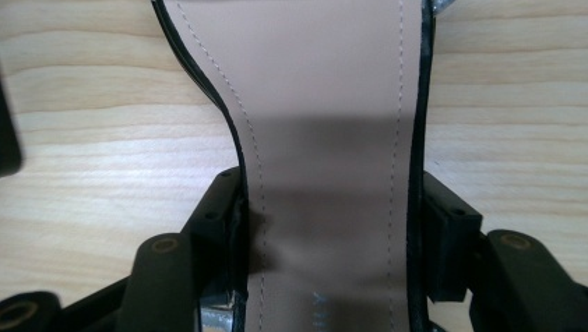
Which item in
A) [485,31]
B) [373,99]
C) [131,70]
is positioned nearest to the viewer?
[373,99]

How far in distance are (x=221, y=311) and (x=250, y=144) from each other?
0.138ft

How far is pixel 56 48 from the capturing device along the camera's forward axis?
0.428 ft

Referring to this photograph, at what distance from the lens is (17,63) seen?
0.442 feet

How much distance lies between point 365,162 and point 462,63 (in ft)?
0.232

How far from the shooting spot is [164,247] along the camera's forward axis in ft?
0.211

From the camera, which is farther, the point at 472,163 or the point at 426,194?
the point at 472,163

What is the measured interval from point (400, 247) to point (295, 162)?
34 millimetres

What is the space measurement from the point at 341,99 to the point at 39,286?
0.204m

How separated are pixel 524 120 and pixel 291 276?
10.6 cm

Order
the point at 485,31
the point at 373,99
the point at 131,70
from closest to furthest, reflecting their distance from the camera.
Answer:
the point at 373,99 → the point at 485,31 → the point at 131,70

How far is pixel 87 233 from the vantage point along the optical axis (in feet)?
0.514

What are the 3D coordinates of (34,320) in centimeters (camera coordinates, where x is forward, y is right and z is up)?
(5.1, -4.4, -2.6)

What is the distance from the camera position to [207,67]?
0.234ft

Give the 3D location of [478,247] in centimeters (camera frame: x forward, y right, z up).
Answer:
(6.8, 4.2, -1.8)

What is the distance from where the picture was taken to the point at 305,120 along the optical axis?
7.1cm

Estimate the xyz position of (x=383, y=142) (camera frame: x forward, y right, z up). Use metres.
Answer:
(0.070, 0.021, 0.005)

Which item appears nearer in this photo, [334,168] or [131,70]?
[334,168]

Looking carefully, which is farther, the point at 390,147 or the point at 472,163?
the point at 472,163

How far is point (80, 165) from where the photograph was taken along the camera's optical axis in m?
0.145

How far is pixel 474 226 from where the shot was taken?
0.067 metres

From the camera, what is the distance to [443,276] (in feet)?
0.230

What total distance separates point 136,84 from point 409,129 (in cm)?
11.6
